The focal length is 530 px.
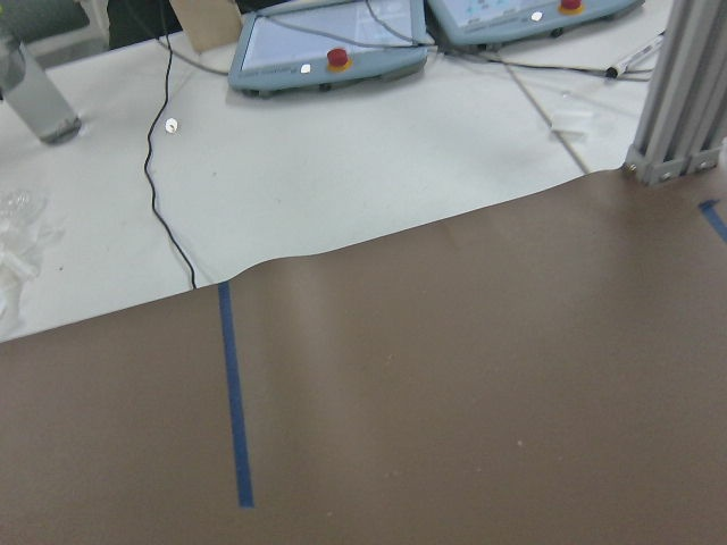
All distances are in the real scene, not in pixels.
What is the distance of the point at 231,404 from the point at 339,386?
0.085m

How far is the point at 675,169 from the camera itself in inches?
17.63

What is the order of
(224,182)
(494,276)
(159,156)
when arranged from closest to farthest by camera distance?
(494,276) → (224,182) → (159,156)

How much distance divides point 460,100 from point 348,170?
187 millimetres

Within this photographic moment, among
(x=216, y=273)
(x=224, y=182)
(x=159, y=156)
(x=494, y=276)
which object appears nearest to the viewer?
(x=494, y=276)

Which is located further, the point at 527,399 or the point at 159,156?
the point at 159,156

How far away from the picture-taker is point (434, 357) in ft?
1.314

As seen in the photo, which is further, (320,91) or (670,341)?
(320,91)

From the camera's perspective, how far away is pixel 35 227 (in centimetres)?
72.9

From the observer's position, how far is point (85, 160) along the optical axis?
31.50 inches

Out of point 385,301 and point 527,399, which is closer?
point 527,399

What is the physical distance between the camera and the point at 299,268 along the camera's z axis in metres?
0.483

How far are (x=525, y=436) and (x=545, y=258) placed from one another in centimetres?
15.7

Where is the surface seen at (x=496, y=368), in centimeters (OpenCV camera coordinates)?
(9.7, 6.8, 38.6)

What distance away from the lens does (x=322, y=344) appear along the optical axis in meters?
0.425

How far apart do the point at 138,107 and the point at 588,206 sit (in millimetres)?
716

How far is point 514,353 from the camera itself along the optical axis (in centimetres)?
39.2

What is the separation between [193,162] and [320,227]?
0.247 m

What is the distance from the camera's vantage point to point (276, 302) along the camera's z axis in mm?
458

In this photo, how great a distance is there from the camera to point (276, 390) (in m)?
0.407

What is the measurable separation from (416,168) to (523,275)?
0.926 feet

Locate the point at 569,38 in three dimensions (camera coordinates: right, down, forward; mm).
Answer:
(297, -344, 762)

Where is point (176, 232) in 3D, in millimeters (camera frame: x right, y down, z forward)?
(-242, -56, 682)
